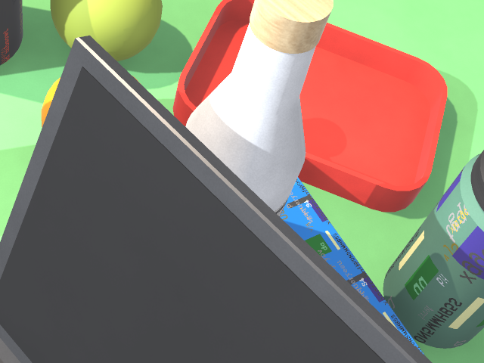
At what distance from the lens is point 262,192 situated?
361 millimetres

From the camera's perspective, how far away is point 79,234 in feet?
1.171

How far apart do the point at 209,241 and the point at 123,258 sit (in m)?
0.053

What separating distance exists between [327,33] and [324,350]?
370 millimetres

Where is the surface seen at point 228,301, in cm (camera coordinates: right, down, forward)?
(-0.5, 4.8, 31.2)

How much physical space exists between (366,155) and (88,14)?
0.220 metres

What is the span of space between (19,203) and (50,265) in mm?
34

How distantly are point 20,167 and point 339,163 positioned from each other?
22.0 cm

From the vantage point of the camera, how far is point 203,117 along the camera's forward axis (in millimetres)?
357

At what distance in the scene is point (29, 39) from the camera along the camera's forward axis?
22.41 inches

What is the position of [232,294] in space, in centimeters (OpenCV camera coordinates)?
(-0.4, 4.5, 31.0)

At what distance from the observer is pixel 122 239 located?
340 mm

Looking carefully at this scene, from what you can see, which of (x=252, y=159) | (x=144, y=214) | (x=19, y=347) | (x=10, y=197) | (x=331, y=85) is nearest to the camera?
(x=144, y=214)

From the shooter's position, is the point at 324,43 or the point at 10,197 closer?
the point at 10,197

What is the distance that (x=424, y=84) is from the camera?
0.614 meters

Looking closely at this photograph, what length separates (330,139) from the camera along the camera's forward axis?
570mm

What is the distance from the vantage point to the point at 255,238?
294 mm

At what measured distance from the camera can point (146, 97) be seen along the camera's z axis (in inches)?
12.31

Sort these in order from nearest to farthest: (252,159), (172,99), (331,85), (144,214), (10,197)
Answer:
1. (144,214)
2. (252,159)
3. (10,197)
4. (172,99)
5. (331,85)

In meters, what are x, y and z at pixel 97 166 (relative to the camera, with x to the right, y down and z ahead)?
(-0.062, -0.006, 0.336)

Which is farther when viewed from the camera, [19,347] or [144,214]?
[19,347]

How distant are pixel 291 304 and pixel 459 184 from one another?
0.526 feet
